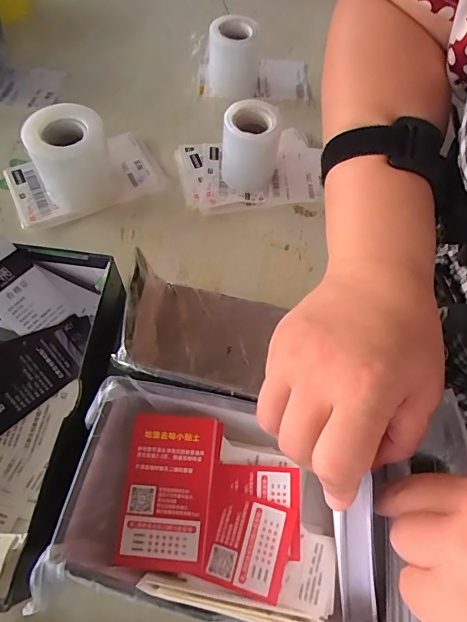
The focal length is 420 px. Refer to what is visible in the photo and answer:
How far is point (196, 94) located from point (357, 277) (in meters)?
0.373

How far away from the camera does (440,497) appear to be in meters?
0.187

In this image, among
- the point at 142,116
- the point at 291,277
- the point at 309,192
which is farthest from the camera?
the point at 142,116

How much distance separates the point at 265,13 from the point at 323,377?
58.4 centimetres

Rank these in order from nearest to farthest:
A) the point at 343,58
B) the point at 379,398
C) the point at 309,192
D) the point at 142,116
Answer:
1. the point at 379,398
2. the point at 343,58
3. the point at 309,192
4. the point at 142,116

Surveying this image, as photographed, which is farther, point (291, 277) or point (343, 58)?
point (291, 277)

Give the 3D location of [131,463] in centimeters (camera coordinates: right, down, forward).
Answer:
(-6.6, 9.9, 26.9)

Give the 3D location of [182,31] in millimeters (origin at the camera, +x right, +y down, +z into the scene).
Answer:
(-73, -401, 597)

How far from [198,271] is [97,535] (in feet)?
0.714

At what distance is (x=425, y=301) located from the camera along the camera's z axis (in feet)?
0.732

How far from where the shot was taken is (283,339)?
0.223 metres

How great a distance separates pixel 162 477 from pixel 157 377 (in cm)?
6.3

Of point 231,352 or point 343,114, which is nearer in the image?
point 343,114

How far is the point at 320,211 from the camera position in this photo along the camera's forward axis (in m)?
0.416

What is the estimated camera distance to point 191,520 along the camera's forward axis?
0.256 m

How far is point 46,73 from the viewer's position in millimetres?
473

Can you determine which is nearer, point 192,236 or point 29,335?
point 29,335

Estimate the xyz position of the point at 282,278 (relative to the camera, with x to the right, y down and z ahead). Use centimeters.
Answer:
(4.5, -3.0, 37.9)

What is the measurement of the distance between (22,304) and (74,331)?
0.040m

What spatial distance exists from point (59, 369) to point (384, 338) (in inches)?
8.91

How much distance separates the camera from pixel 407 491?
20.5 centimetres

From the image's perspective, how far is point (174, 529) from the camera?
25.5 centimetres

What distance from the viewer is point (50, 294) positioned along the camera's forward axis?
31.3 centimetres
